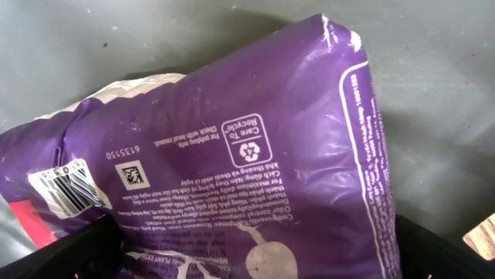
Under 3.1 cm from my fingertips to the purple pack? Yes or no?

No.

